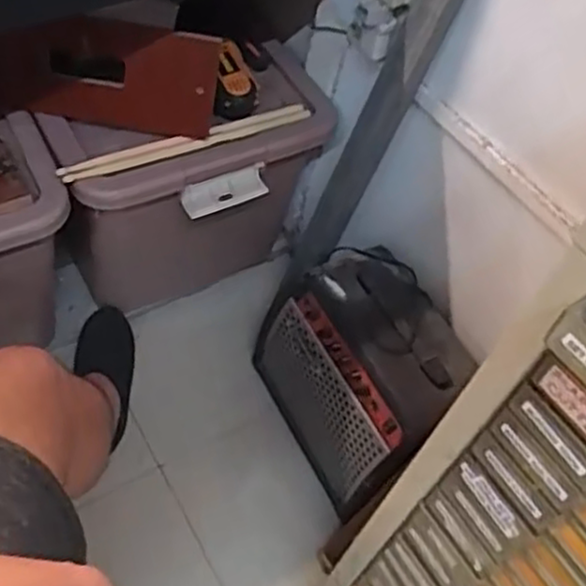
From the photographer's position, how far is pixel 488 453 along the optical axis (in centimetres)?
58.5

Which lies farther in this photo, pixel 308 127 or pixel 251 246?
pixel 251 246

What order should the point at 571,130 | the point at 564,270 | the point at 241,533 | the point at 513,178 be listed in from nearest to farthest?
the point at 564,270 → the point at 571,130 → the point at 513,178 → the point at 241,533

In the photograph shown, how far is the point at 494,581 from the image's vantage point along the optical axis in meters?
0.647

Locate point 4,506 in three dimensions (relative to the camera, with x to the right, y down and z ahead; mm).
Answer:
(-219, 161, 557)

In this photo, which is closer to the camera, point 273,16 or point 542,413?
point 542,413

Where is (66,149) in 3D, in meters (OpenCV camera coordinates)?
(-0.317, -0.199, 0.985)

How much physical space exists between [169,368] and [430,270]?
469 mm

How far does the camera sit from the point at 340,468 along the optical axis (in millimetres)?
1153

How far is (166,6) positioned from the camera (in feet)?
3.384

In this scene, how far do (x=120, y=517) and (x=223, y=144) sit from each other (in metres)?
0.576

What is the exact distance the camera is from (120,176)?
99.8cm

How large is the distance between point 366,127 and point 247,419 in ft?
1.719

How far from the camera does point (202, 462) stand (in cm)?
121.5

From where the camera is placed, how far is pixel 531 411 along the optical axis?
20.51 inches

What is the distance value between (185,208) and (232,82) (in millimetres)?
204

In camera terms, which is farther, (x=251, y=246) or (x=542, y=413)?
(x=251, y=246)

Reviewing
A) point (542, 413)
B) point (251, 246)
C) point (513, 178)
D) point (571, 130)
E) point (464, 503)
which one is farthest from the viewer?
point (251, 246)

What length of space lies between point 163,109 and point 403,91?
1.114 ft

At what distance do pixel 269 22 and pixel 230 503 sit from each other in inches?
30.45

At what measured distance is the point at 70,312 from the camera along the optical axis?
132.1cm

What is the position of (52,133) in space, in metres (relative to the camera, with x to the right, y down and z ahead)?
(-0.348, -0.229, 1.015)

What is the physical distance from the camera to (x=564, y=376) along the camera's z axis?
1.597 ft
